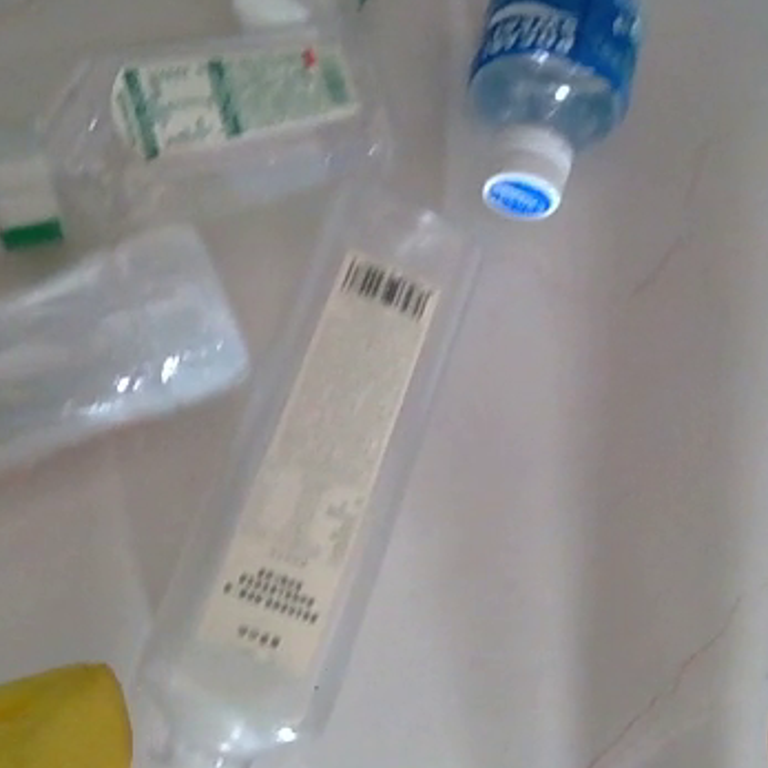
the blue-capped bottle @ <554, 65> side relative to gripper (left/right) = right
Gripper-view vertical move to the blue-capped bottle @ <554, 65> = up
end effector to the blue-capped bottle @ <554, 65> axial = 266 mm
